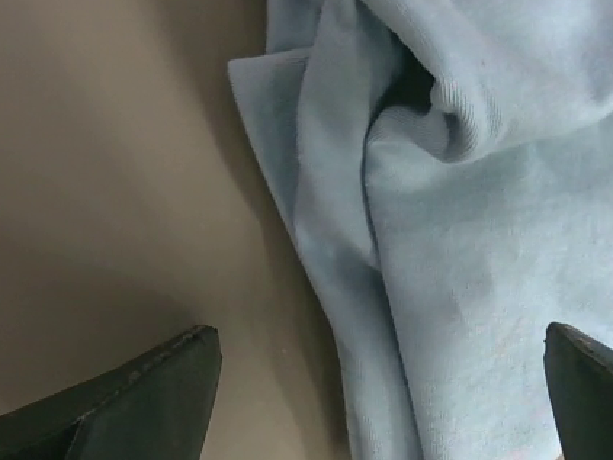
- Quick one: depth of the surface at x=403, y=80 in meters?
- It's 0.131 meters away.
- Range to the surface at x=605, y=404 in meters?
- 0.100 meters from the camera.
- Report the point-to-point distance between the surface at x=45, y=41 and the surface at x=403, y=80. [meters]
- Approximately 0.076 meters.
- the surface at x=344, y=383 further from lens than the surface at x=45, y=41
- yes
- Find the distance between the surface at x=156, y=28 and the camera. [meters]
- 0.136 meters.
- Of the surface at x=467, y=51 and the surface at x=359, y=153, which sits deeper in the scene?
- The surface at x=359, y=153, by depth.
